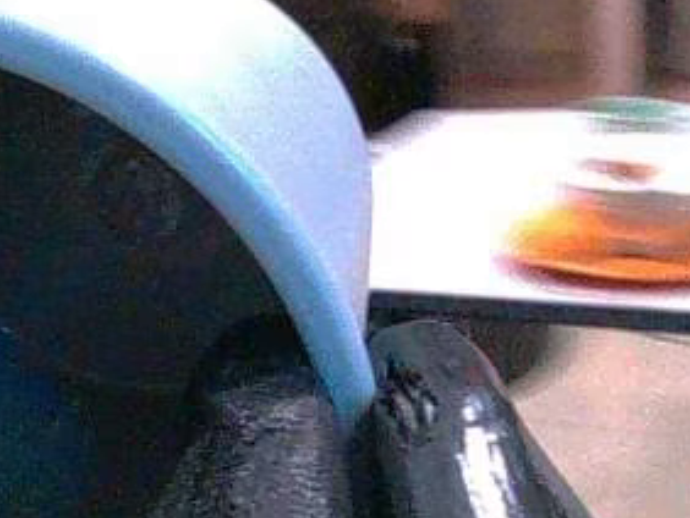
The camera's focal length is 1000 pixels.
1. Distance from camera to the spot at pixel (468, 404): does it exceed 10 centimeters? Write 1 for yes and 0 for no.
0
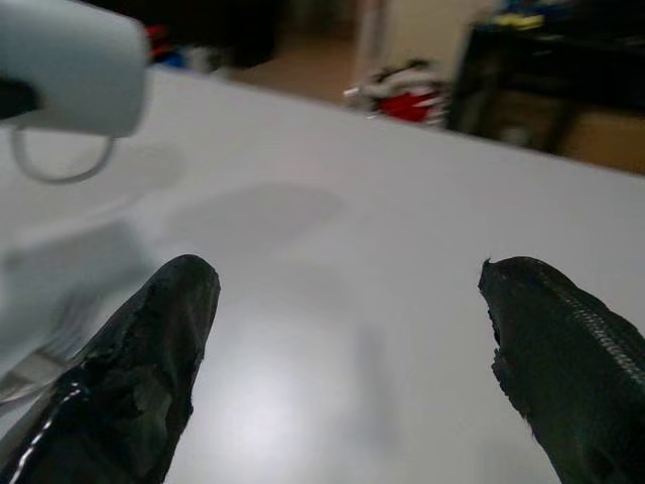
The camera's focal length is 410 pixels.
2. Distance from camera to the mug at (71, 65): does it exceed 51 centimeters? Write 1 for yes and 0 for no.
0
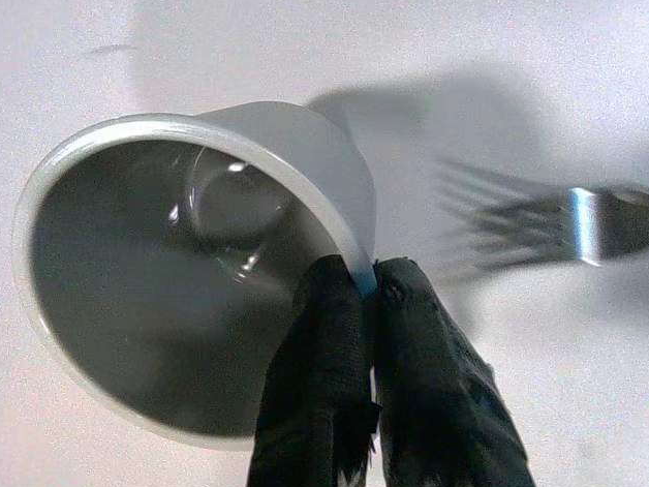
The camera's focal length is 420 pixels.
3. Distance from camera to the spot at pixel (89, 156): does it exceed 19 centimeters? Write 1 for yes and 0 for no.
0
